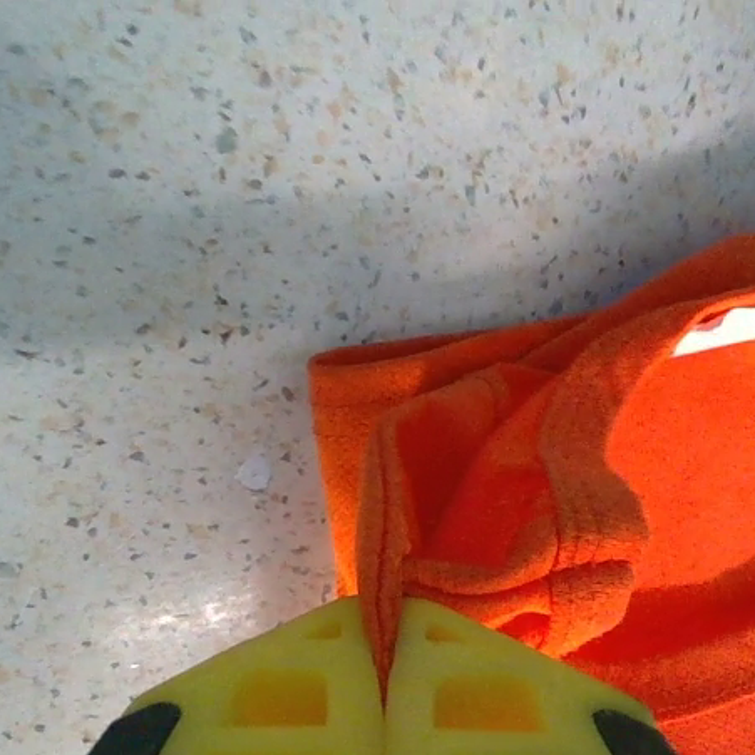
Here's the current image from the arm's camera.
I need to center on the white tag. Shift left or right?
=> right
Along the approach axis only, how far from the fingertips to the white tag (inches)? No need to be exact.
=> around 3 inches
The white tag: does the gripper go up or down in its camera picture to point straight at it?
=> up
